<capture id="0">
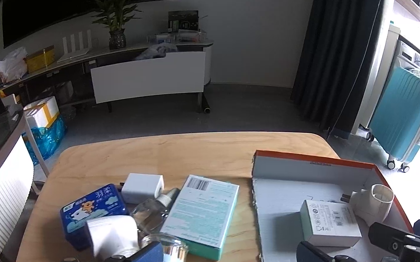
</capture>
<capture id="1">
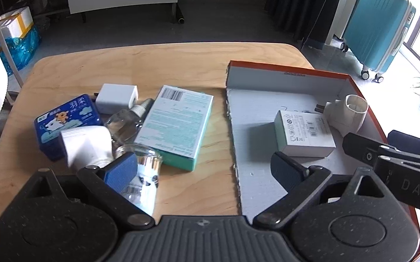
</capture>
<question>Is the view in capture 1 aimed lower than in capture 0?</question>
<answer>yes</answer>
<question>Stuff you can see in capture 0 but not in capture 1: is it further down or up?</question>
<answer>up</answer>
